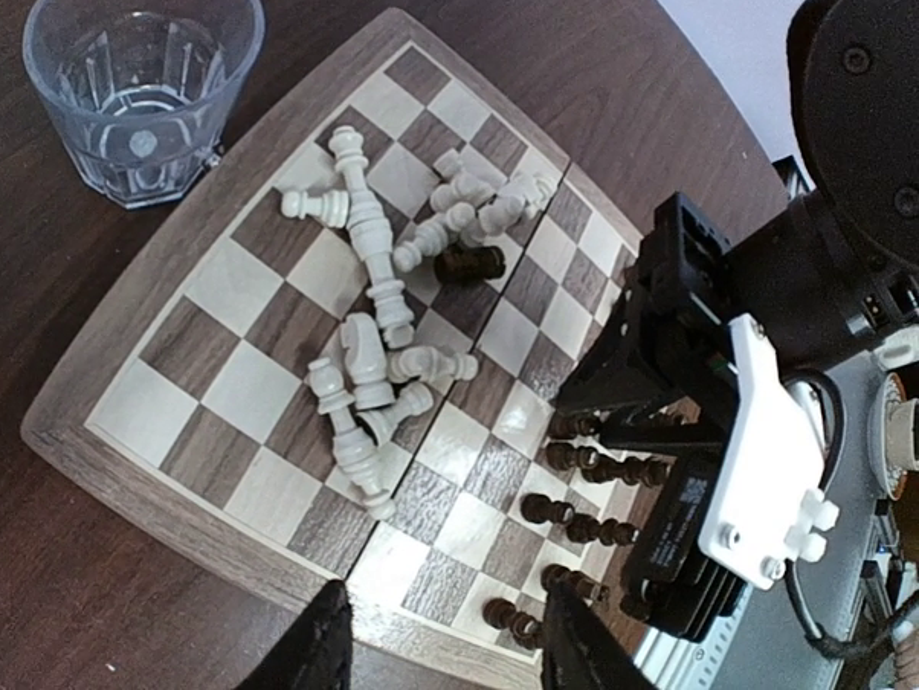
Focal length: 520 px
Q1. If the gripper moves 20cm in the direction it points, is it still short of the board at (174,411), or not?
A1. no

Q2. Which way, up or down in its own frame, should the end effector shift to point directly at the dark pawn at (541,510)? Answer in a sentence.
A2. To aim directly at the dark pawn at (541,510), the end effector must shift, in its own frame, down.

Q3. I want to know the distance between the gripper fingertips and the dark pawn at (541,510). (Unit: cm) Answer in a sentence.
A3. From the end effector fingertips to the dark pawn at (541,510) it is 15.3cm.

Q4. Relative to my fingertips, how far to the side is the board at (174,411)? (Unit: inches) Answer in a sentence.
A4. To be in line with the board at (174,411), the fingertips should slide 4.1in to the left.

